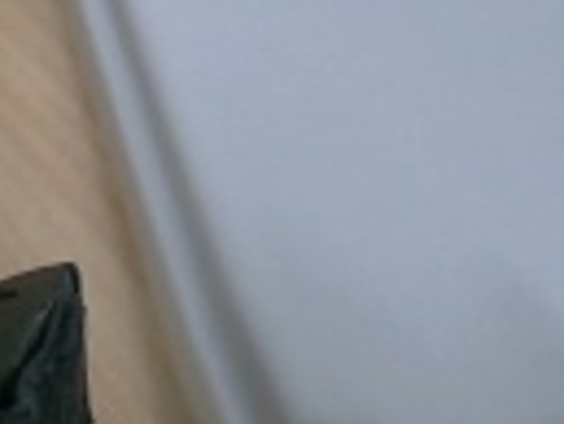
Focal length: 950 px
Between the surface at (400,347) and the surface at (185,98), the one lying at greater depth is the surface at (185,98).
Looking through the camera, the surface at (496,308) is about 0.141 metres away.
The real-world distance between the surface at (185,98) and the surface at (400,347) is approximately 0.054 metres.
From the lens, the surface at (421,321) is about 0.139 metres away.
